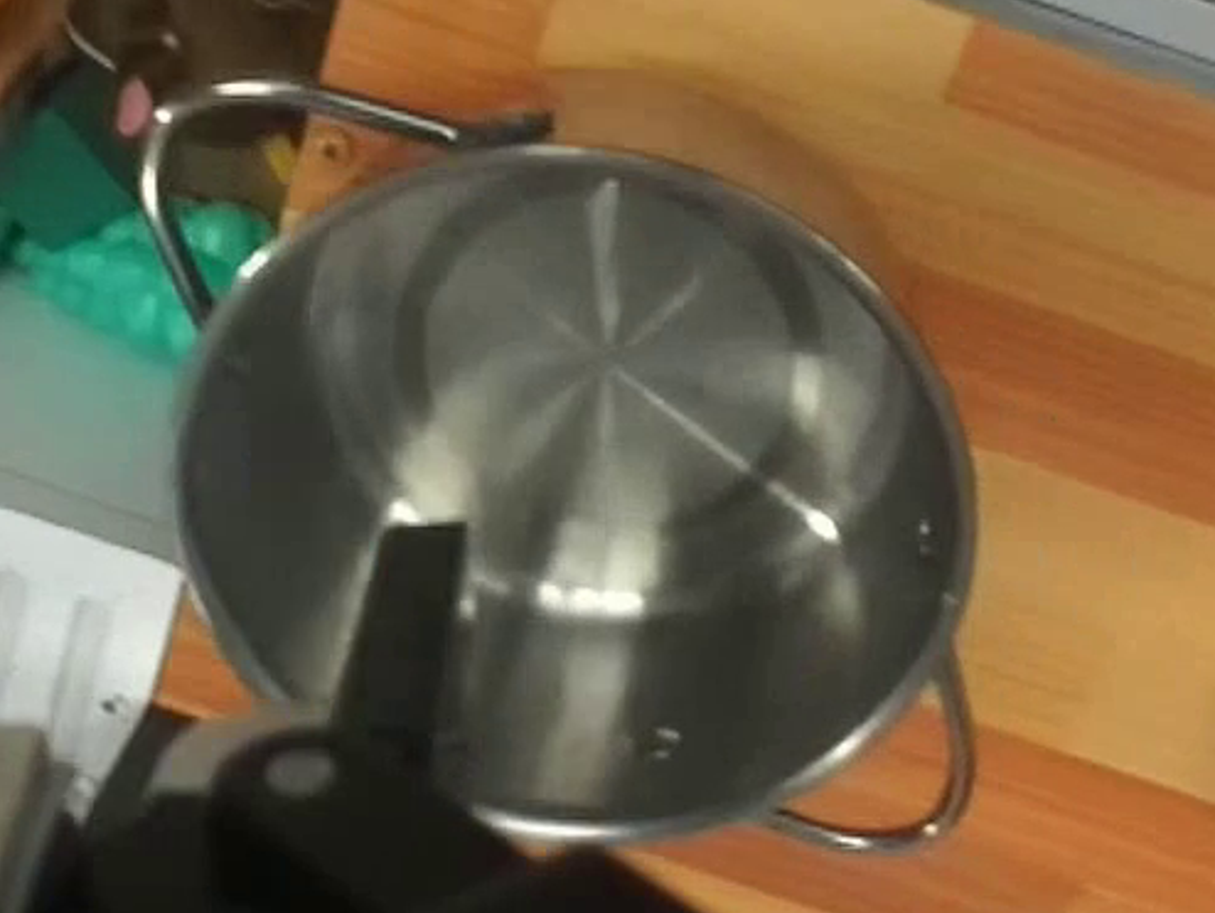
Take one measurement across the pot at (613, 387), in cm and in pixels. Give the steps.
Physical size: about 13.6 cm
Edges: (177, 450), (973, 481)
Size in pixels = sqrt((973 - 177)^2 + (481 - 450)^2) = 797 px
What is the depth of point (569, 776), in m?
0.349
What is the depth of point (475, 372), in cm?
34.6
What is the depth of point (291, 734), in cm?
11.6
